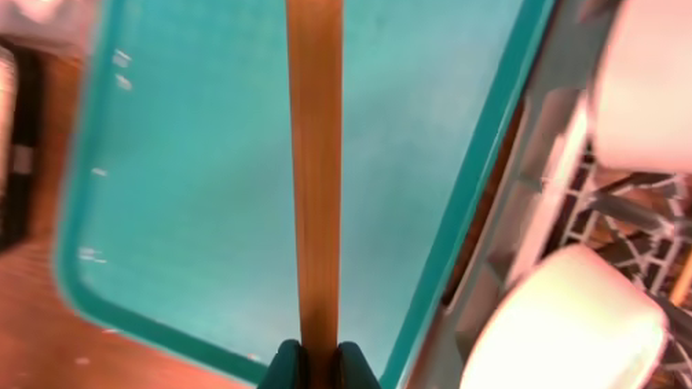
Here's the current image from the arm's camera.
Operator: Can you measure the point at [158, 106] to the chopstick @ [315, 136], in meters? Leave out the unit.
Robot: 0.313
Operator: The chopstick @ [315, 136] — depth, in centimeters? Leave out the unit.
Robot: 7.0
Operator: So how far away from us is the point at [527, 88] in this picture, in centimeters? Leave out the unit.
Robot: 29.6
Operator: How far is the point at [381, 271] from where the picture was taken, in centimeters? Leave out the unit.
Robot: 33.7
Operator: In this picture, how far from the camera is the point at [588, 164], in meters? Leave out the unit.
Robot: 0.287
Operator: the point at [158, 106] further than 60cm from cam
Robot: No.
